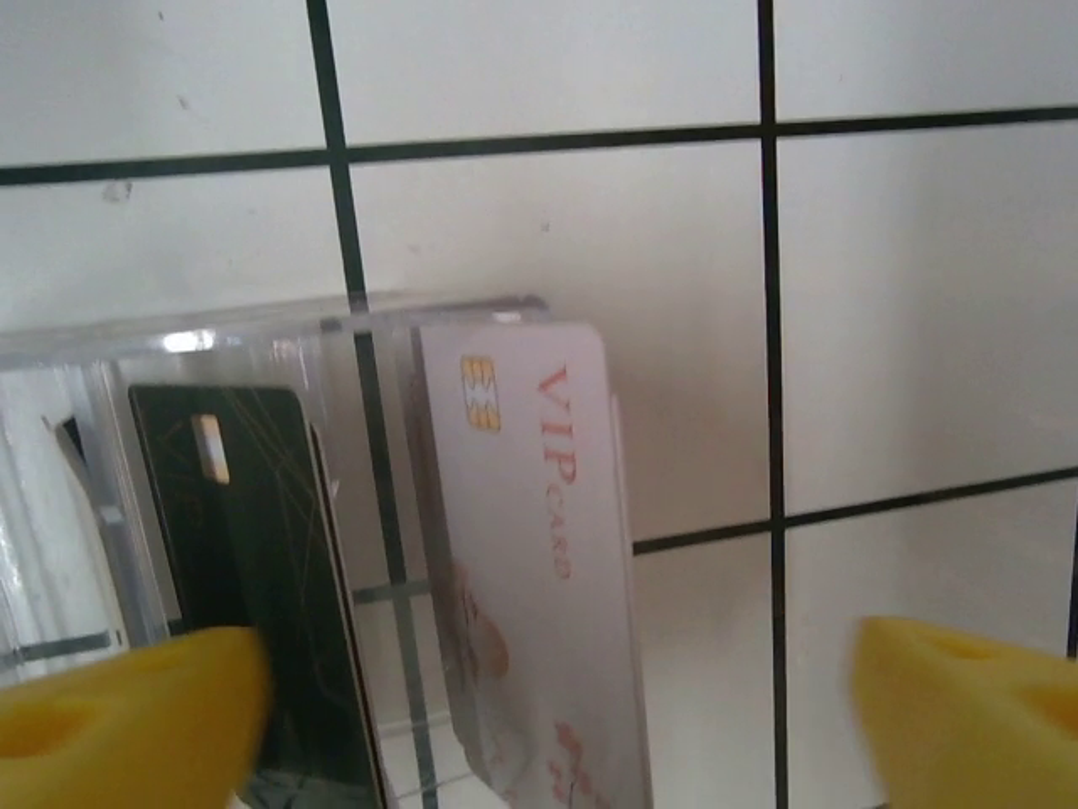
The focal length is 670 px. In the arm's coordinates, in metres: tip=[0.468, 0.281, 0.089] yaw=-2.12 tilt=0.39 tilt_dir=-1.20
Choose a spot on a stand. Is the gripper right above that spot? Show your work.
Stand: pixel (253, 346)
Where the gripper would land: (536, 623)
Error right in the picture ≈ -0.048 m
Error up in the picture ≈ 0.041 m
Picture right, in the arm's axes = (cos(yaw), sin(yaw)) = (cos(-2.12), sin(-2.12)) = (-0.522, -0.853)
Picture up, in the arm's axes = (-sin(yaw), cos(yaw)) = (0.853, -0.522)
Move = error right * picture right + error up * picture up = -0.048 * (-0.522, -0.853) + 0.041 * (0.853, -0.522) = (0.060, 0.020) m
Target = tip + move = (0.468, 0.281) + (0.060, 0.020) = (0.528, 0.301) m
Length of the move = sqrt(0.060^2 + 0.020^2) = 0.063 m
Lined up (within 0.02 m)? 0.063 >= 0.02, so no
